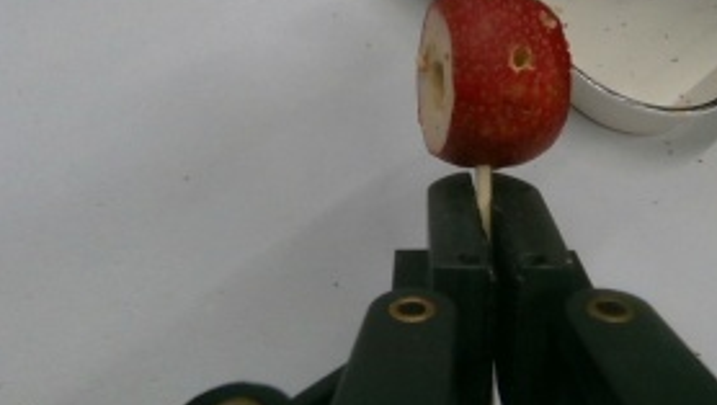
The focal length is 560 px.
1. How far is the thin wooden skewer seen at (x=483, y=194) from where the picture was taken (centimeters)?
Around 9.1 centimeters
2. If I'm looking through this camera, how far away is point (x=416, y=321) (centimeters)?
Around 7.0 centimeters
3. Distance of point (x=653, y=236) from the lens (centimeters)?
Around 14.7 centimeters
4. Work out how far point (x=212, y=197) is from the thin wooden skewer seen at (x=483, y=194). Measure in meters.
Around 0.085 meters
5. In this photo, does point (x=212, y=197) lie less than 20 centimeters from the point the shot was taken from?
Yes
